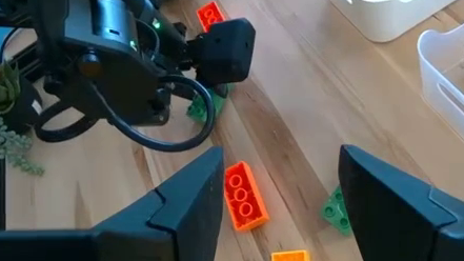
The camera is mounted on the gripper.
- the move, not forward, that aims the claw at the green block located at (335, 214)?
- 6.5cm right / 15.2cm down.
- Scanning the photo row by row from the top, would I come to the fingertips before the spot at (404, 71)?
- No.
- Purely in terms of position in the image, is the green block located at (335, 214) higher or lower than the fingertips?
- Lower.
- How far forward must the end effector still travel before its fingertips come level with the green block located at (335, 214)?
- 16.1cm.
